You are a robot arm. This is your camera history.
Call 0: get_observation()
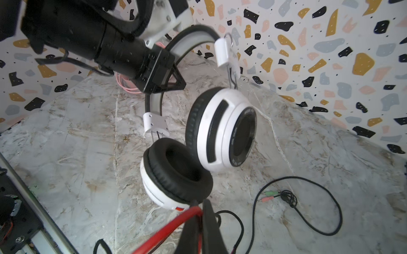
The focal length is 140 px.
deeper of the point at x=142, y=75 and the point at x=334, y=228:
The point at x=334, y=228
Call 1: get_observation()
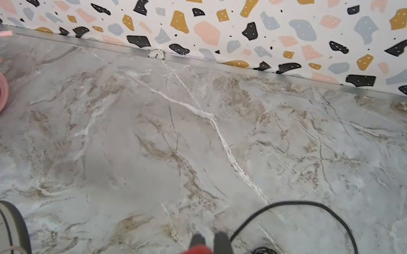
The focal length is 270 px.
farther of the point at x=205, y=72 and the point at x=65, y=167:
The point at x=205, y=72
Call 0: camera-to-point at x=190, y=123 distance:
0.16 meters
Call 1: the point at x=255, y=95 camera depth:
0.54 meters
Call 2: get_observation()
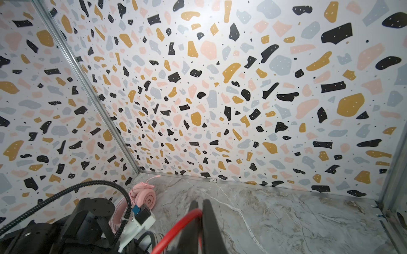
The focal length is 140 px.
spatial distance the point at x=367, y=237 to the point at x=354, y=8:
0.57 meters
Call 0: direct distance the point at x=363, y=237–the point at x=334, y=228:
0.07 meters
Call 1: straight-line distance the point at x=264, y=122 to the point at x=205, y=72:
0.17 meters
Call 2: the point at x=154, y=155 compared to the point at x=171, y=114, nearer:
The point at x=171, y=114
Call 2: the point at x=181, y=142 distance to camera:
0.75 meters
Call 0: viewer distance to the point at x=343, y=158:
0.46 meters
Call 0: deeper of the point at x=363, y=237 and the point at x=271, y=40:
The point at x=271, y=40
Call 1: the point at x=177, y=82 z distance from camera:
0.56 meters
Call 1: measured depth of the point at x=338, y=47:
0.50 meters
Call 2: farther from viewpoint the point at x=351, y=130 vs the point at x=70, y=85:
The point at x=70, y=85
